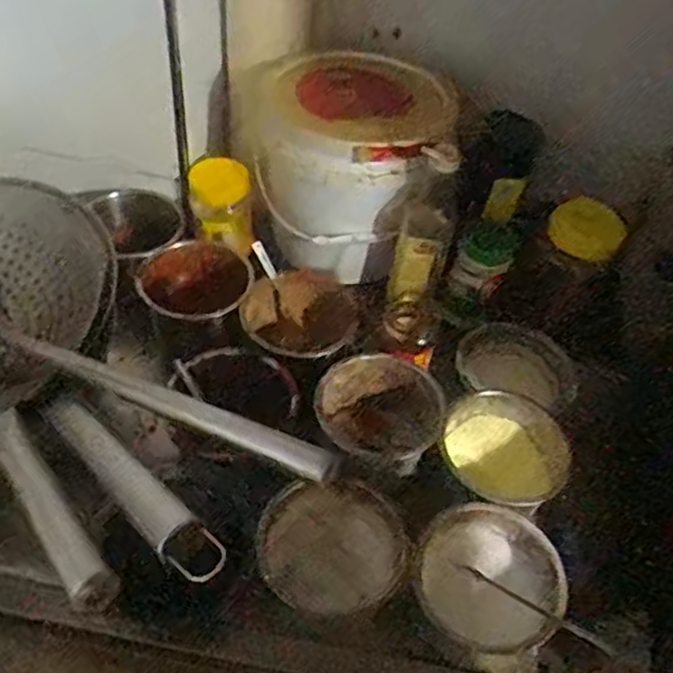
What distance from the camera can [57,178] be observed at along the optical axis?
98.7 cm

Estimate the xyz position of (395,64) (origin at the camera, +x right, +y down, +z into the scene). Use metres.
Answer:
(0.082, -0.376, 0.989)

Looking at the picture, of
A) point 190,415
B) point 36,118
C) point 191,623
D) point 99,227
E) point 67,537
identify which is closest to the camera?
point 67,537

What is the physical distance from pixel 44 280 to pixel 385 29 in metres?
0.589

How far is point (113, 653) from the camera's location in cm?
67.8

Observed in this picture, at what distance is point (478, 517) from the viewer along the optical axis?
689mm

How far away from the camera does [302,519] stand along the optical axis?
2.355ft

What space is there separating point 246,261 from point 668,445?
534 mm

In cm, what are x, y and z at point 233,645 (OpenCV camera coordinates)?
(-9.7, 29.1, 67.5)

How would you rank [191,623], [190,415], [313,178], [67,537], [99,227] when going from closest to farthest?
[67,537] → [190,415] → [191,623] → [99,227] → [313,178]

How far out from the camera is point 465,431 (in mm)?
801

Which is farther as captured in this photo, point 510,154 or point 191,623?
point 510,154

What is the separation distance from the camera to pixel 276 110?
83.0 cm

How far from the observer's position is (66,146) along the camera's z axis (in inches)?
37.57

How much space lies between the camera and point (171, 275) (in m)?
0.887

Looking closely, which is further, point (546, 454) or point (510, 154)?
point (510, 154)

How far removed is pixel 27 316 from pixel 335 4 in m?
0.670

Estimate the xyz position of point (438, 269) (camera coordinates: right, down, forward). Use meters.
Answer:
(0.123, -0.081, 0.864)

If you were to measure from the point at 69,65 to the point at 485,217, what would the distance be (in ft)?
1.855

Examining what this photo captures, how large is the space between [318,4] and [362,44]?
0.097 m

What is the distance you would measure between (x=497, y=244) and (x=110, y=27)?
22.40 inches

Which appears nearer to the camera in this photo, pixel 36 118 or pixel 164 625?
pixel 164 625

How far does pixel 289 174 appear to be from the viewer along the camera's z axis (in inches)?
34.02
